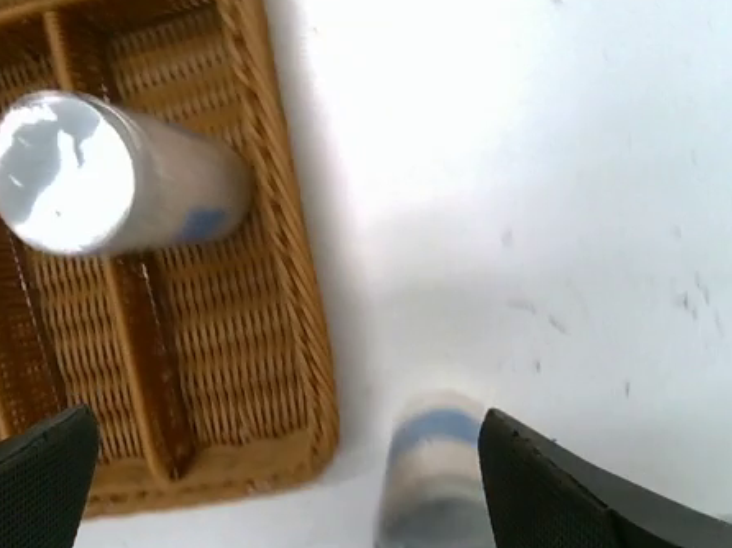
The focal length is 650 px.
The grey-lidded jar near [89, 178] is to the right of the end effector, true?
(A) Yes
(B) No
B
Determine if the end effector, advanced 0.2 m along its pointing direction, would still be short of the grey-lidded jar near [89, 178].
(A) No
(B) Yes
A
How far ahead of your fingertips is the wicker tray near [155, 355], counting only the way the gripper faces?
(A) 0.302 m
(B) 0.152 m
B
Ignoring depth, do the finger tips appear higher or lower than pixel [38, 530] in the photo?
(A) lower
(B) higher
B
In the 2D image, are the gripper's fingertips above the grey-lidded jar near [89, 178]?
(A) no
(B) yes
A
